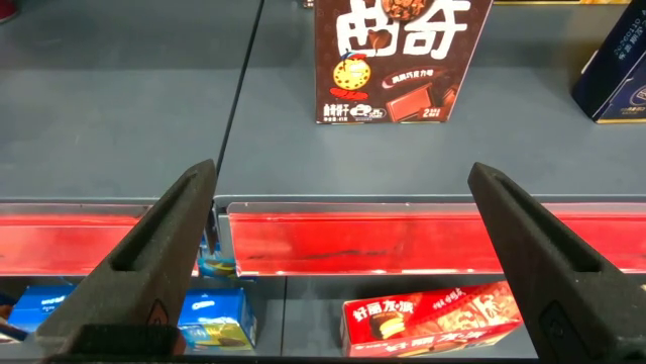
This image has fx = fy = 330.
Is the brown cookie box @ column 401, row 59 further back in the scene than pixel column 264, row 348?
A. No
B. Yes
A
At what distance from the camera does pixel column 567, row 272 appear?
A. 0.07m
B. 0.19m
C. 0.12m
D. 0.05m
A
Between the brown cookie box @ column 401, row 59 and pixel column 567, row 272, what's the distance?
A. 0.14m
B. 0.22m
A
